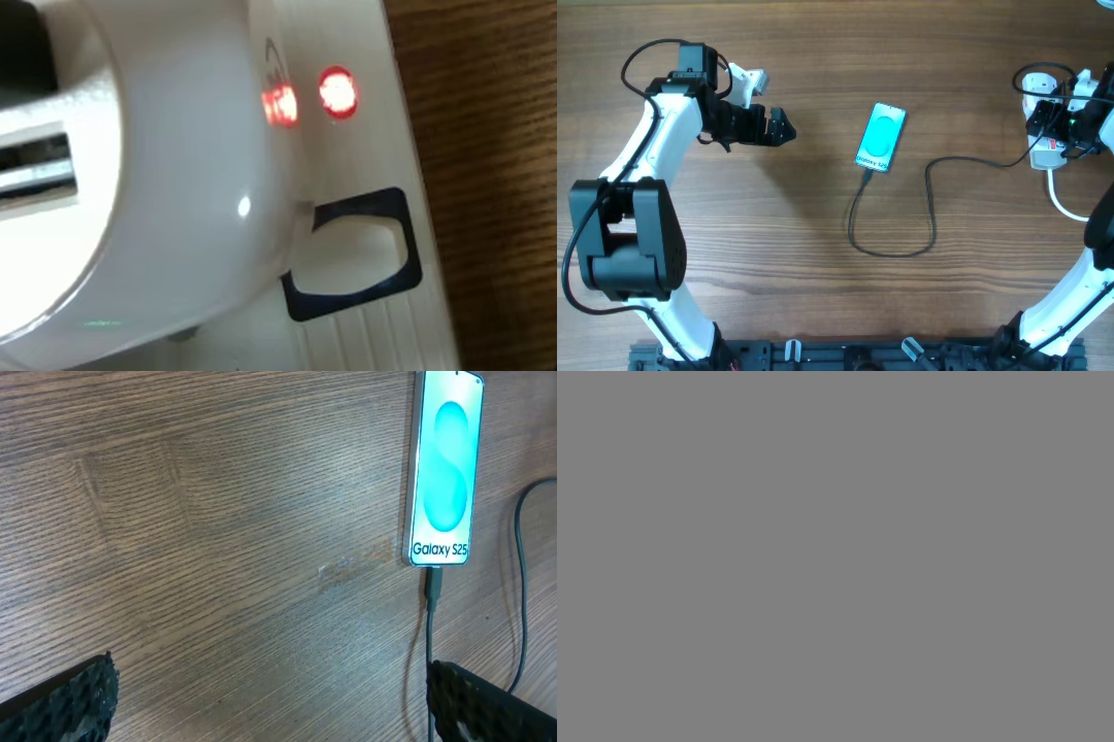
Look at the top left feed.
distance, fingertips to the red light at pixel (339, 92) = 43 mm.
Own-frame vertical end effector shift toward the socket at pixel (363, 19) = Up.
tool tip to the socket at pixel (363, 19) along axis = 9 mm.
